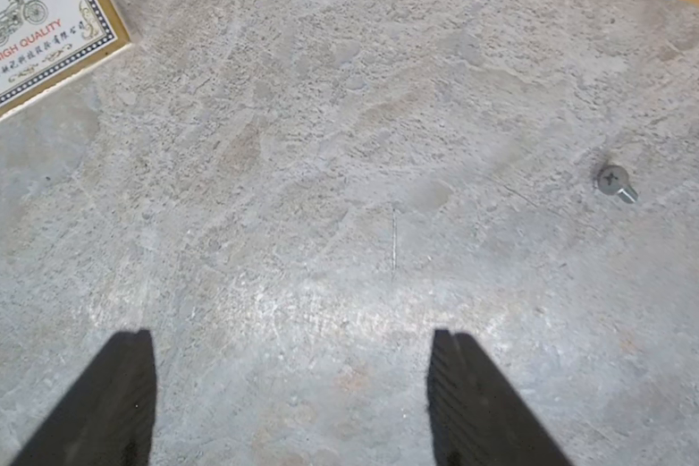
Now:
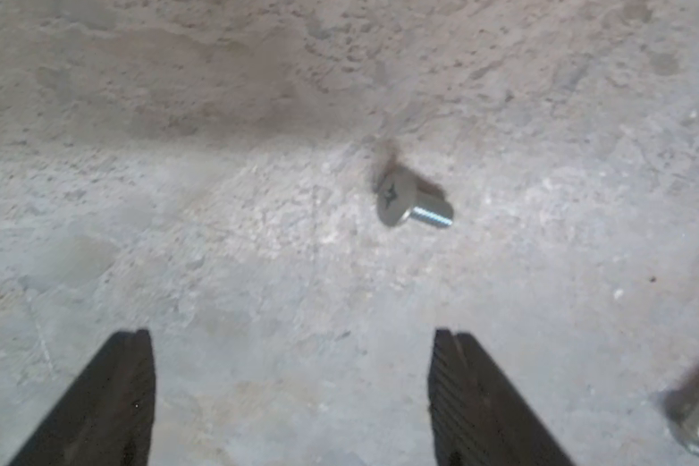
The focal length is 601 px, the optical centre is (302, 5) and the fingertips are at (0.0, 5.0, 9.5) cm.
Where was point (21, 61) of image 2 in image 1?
[430, 75]
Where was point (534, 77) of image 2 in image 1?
[681, 128]
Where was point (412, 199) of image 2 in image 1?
[623, 181]
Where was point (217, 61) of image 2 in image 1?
[529, 92]
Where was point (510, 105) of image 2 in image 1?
[668, 141]
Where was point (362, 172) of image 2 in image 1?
[589, 167]
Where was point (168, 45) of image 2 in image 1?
[506, 79]
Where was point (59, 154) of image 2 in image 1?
[435, 130]
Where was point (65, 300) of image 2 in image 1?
[415, 220]
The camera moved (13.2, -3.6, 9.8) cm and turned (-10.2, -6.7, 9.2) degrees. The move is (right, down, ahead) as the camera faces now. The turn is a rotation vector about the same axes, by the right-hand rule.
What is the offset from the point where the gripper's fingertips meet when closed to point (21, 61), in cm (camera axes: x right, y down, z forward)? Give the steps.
Match in image 1: (430, 75)
Lens distortion: small
With the camera's turn undone = (430, 75) rotated by (10.2, 6.7, -9.2) degrees = (507, -59)
Disparity in x = 507 - 21 = 486 px
Pixels from centre = 507 - 302 = 205 px
Depth = (focal length * move right - pixels from centre * move ahead) / disparity = (601 * 13.2 - 205 * 9.8) / 486 = (7933.2 - 2009) / 486 = 5924.2 / 486 = 12.2 cm
Right of the camera = (x - centre x) * depth / focal length = (21 - 302) * 12.2 / 601 = -5.7 cm
Down from the camera = (y - centre y) * depth / focal length = (61 - 5) * 12.2 / 601 = 1.1 cm
Offset = (right, down, depth) - fingertips = (-5.7, 1.1, 12.2) - (0.0, 5.0, 9.5) = (-5.7, -3.9, 2.7) cm
Would closing now pinch that exact spot? no
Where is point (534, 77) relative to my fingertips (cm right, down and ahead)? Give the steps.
Match in image 1: (681, 128)
Lens distortion: small
With the camera's turn undone = (681, 128) rotated by (10.2, 6.7, -9.2) degrees = (790, -47)
Disparity in x = 790 - 534 = 256 px
Pixels from centre = 790 - 302 = 488 px
Depth = (focal length * move right - pixels from centre * move ahead) / disparity = (601 * 13.2 - 488 * 9.8) / 256 = (7933.2 - 4782.4) / 256 = 3150.8 / 256 = 12.3 cm
Right of the camera = (x - centre x) * depth / focal length = (534 - 302) * 12.3 / 601 = 4.7 cm
Down from the camera = (y - centre y) * depth / focal length = (77 - 5) * 12.3 / 601 = 1.5 cm
Offset = (right, down, depth) - fingertips = (4.7, 1.5, 12.3) - (0.0, 5.0, 9.5) = (4.7, -3.5, 2.8) cm
Would closing now pinch that exact spot? no
